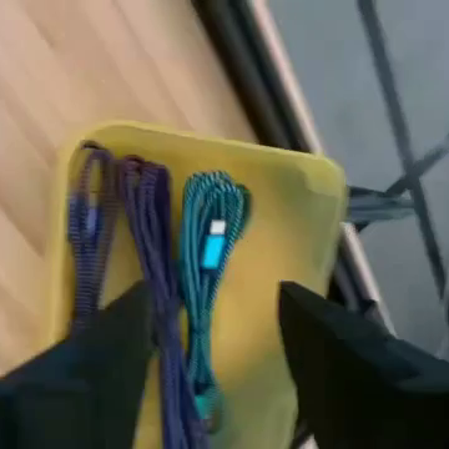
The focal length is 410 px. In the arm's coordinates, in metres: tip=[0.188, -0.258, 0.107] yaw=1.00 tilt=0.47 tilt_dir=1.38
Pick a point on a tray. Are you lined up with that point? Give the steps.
Tray: at (286, 213)
Spot straight below the gripper: (106, 223)
Gap right in the picture ≈ 0.086 m
Gap up in the picture ≈ 0.005 m
Picture right, in the arm's axes = (cos(yaw), sin(yaw)) = (cos(1.00), sin(1.00)) = (0.540, 0.841)
Picture up, in the arm's axes = (-sin(yaw), cos(yaw)) = (-0.841, 0.540)
Move = gap right × picture right + gap up × picture up = 0.086 × (0.540, 0.841) + 0.005 × (-0.841, 0.540) = (0.042, 0.075) m
Goal = tip + move = (0.188, -0.258) + (0.042, 0.075) = (0.230, -0.183) m
Distance to move = √(0.042² + 0.075²) = 0.086 m
Lined up (within 0.02 m)? 0.086 ≥ 0.02, so no
